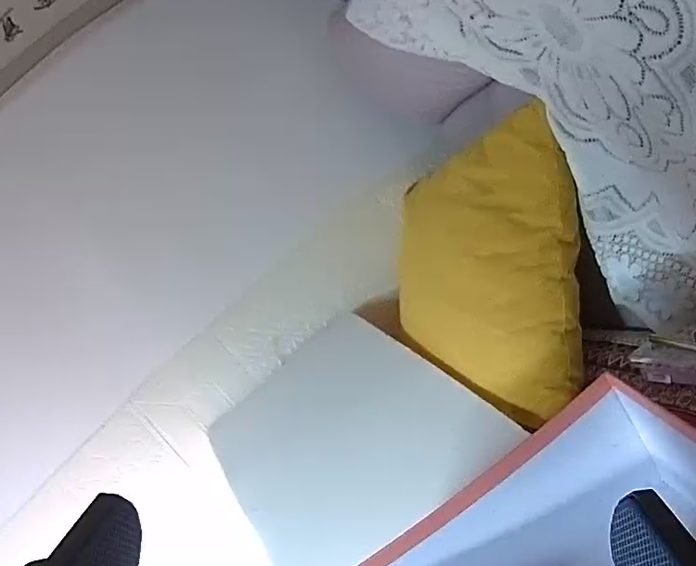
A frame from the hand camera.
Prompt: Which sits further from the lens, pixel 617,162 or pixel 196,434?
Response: pixel 196,434

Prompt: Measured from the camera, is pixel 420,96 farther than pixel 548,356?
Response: yes

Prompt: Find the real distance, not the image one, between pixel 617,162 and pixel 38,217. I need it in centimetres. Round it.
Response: 84 centimeters

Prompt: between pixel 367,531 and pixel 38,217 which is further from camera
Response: pixel 38,217

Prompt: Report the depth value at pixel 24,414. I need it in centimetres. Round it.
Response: 81 centimeters

